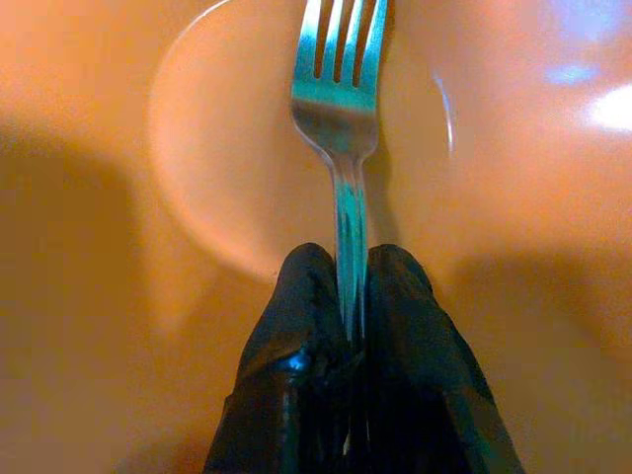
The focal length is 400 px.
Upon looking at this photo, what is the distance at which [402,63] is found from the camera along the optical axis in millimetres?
115

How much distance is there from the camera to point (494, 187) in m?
0.112

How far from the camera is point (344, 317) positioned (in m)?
0.076

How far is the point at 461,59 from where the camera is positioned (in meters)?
0.112

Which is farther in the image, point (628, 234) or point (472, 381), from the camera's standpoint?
point (628, 234)

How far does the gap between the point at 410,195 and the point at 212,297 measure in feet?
0.199

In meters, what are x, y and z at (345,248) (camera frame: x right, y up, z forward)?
(0.006, -0.003, 0.085)

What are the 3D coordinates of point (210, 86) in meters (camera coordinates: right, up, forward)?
(-0.030, 0.041, 0.113)

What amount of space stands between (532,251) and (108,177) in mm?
114

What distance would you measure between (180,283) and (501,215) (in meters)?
0.088

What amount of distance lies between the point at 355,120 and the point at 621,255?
0.243 ft

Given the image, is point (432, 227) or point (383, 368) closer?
point (383, 368)

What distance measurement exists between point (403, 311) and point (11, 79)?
0.104m

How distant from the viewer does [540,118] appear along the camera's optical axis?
110 millimetres

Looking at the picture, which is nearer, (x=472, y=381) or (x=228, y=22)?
(x=472, y=381)

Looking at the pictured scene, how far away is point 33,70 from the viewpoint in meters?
0.097

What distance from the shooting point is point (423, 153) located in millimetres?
113

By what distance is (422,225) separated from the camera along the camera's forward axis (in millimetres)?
112

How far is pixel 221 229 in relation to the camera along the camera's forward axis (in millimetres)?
109

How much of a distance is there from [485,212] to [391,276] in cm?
4.9

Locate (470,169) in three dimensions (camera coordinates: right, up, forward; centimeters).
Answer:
(4.4, 1.8, 11.3)
